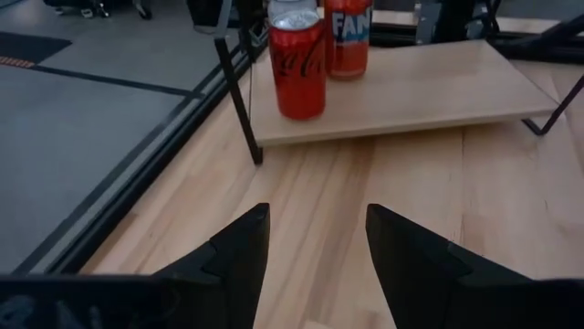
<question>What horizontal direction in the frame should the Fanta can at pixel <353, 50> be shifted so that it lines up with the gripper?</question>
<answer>Left</answer>
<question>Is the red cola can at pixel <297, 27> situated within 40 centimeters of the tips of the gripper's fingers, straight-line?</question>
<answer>Yes</answer>
